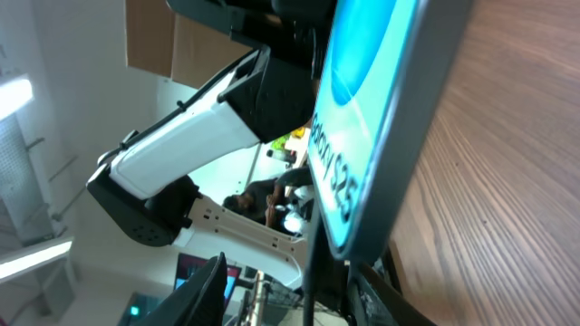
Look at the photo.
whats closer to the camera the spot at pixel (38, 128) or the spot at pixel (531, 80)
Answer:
the spot at pixel (531, 80)
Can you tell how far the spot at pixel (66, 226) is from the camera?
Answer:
321 cm
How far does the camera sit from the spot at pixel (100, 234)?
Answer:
328 cm
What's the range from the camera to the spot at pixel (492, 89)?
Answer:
40 cm
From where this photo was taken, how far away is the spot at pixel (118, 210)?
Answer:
33 cm
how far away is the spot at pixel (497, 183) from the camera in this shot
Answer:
35 cm
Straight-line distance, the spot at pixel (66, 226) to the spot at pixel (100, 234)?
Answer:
35 cm
